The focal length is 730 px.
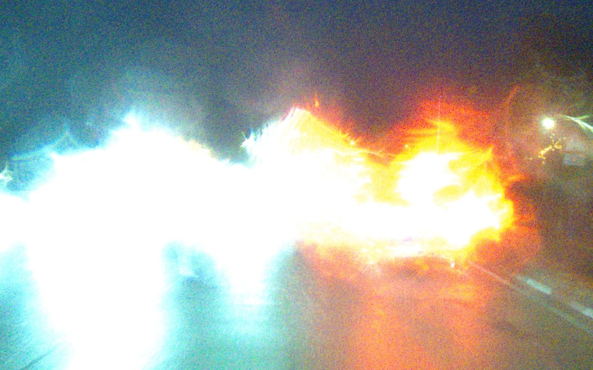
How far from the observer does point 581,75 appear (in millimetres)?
70107

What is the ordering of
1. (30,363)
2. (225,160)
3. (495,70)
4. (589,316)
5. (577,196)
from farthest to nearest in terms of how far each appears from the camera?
(225,160) > (577,196) > (495,70) > (589,316) > (30,363)

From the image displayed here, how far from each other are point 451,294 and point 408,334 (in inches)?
141

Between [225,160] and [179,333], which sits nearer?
[179,333]

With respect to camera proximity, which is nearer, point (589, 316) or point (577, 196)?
point (589, 316)

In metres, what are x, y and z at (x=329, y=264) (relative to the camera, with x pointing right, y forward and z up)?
(0.67, 14.96, -1.55)

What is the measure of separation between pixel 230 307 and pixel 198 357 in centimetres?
247

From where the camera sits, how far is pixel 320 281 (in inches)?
473

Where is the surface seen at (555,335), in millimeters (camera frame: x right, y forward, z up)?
(2807, 7821, -1560)

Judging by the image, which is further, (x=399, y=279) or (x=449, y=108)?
(x=449, y=108)

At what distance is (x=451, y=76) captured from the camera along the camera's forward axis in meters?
31.3

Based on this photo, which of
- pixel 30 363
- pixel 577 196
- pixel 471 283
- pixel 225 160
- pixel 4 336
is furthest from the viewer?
pixel 225 160

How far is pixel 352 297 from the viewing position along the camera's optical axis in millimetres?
10593

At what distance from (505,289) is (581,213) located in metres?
24.8

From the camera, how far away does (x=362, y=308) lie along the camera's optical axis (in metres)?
9.29

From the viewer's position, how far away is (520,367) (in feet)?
21.4

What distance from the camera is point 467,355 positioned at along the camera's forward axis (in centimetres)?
686

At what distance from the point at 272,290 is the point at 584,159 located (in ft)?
42.0

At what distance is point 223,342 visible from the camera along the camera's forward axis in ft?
23.8

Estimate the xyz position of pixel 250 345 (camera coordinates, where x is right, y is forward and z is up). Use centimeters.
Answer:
(-44, 706, -148)

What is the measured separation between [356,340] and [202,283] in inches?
183

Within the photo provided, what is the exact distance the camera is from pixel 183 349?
7025 millimetres

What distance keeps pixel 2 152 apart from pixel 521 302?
2633 inches
